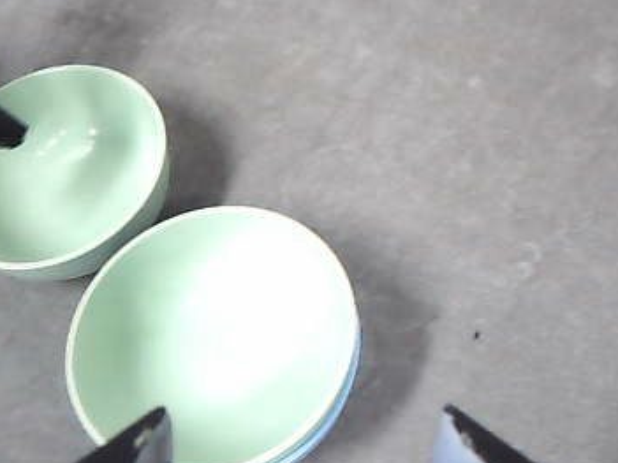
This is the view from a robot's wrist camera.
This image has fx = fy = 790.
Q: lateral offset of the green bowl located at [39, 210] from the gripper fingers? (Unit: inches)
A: It comes to 6.3 in to the left.
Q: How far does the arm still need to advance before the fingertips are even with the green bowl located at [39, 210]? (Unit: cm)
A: 34.8 cm from the fingertips.
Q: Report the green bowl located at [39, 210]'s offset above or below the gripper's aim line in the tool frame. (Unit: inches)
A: Move the gripper 2.6 in down.
